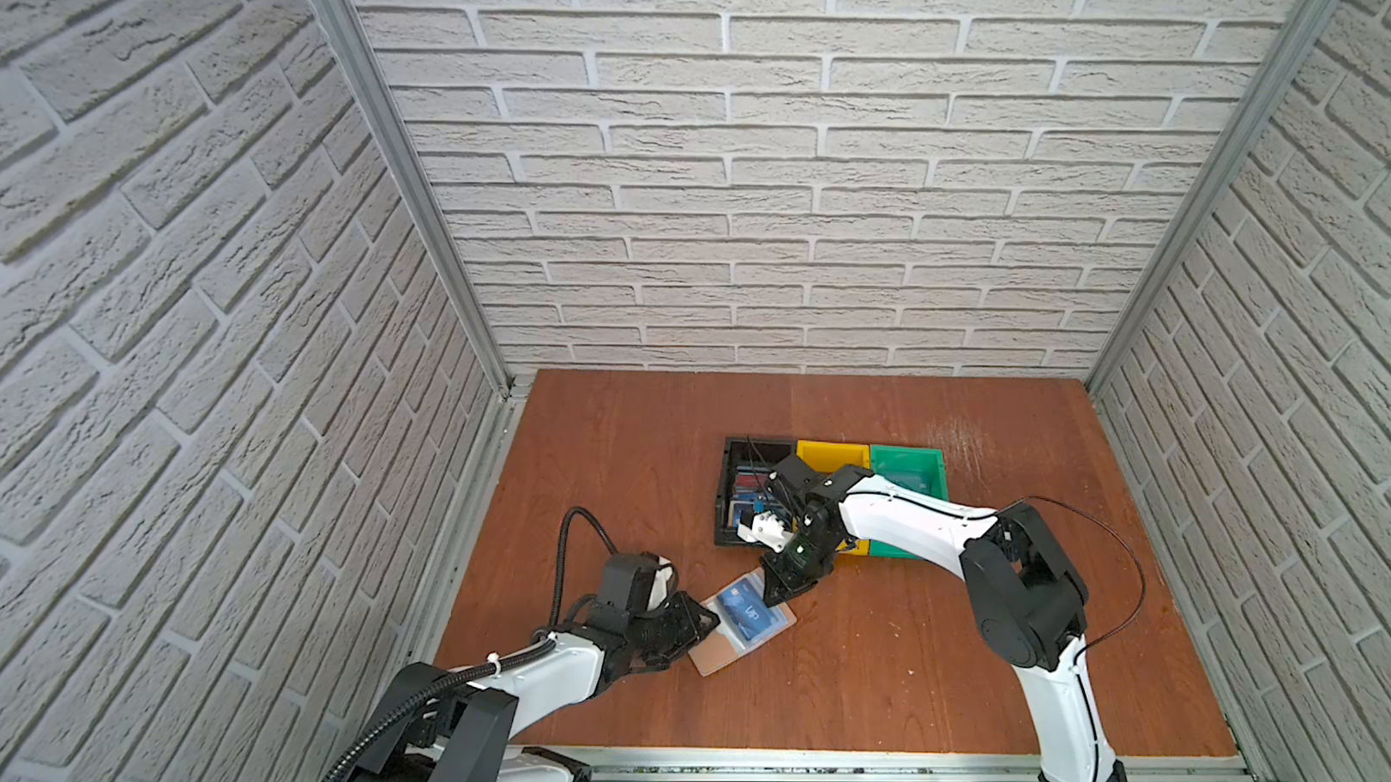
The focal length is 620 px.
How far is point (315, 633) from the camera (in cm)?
75.5
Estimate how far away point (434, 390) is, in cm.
103.2
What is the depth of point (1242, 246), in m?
0.91
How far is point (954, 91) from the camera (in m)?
0.87
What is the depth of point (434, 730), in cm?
48.0
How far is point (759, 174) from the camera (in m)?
0.96
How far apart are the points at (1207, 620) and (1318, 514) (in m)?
0.27
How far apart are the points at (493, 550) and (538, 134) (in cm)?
64.1
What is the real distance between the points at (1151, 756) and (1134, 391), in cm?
65.3
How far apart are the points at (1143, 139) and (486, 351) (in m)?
1.16
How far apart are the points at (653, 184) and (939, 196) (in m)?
0.45
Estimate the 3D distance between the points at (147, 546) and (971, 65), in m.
1.06
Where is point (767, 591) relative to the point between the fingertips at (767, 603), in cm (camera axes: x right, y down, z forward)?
0.1, -2.2, -1.7
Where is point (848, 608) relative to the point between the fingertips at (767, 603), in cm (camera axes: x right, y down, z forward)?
12.4, 1.5, 2.8
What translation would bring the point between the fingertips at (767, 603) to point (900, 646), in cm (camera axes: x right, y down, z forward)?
19.5, 6.2, -0.7
